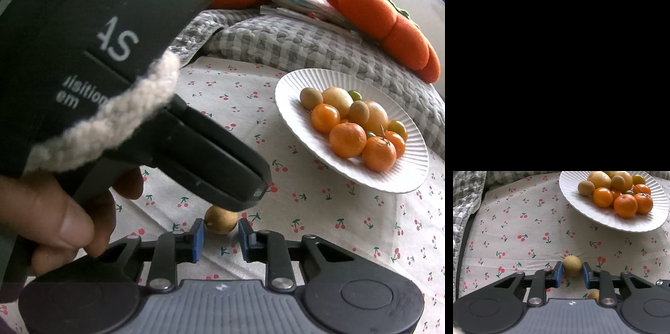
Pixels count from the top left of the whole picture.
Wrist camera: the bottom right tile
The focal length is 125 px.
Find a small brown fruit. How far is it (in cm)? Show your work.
Location: (572, 265)
Edge pixels: (572, 255), (572, 277)
Size in pixels = 277 − 255 = 22 px
Physical size ≈ 2.7 cm
Distance from the camera = focal length × physical size ÷ size in pixels = 125 × 2.7 ÷ 22 = 15.3 cm
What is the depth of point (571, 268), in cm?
14.3
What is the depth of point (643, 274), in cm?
16.1
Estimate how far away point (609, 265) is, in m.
0.170
